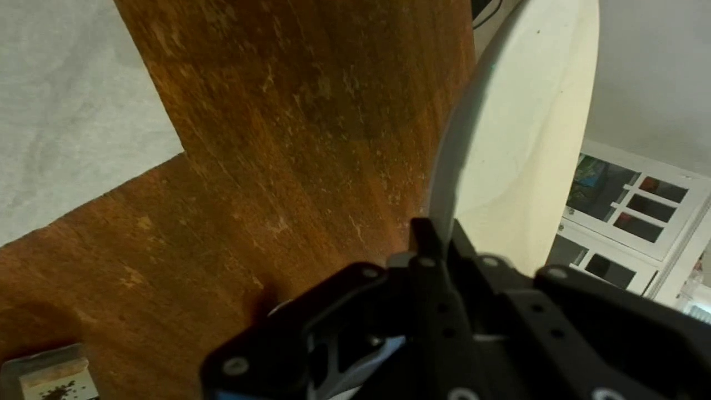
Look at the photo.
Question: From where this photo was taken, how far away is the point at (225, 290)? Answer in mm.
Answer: The point at (225, 290) sits about 324 millimeters away.

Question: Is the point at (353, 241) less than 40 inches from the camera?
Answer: Yep.

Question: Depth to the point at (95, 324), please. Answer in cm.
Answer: I'd say 25.8 centimeters.

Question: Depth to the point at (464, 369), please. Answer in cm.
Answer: Approximately 7.5 centimeters.

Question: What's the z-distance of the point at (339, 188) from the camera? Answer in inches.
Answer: It's about 14.6 inches away.

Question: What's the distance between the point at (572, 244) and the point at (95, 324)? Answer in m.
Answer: Best guess: 2.172 meters.

